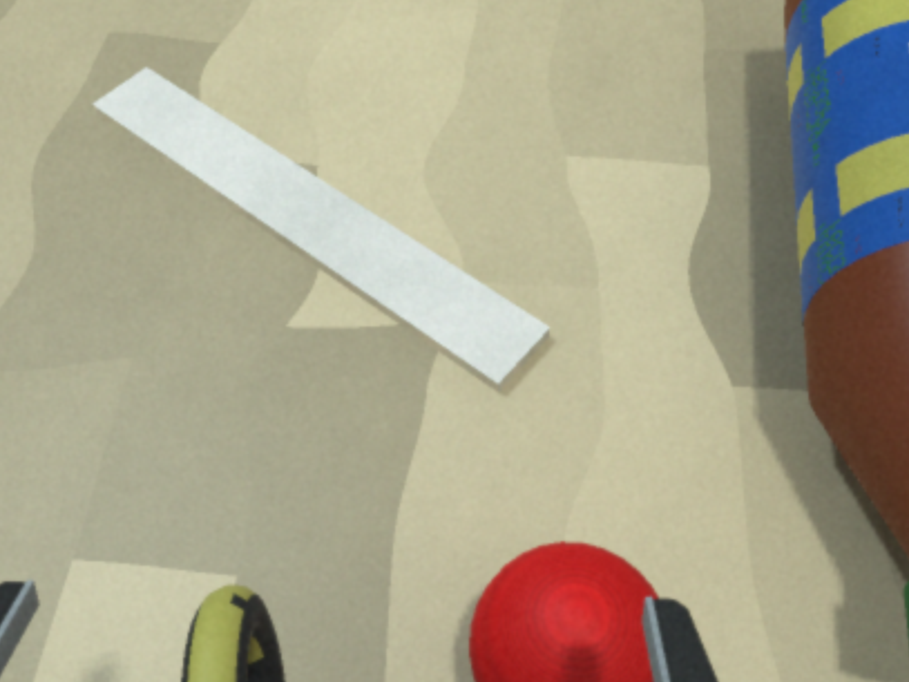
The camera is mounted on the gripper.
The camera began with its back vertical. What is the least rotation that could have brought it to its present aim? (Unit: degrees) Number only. 57
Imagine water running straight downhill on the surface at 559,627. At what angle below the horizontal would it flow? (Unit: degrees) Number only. 11
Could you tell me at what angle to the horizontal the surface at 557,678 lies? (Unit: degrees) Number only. 35
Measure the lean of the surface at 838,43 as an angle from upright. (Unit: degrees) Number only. 38
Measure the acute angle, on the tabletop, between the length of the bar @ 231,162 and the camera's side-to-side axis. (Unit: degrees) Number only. 40
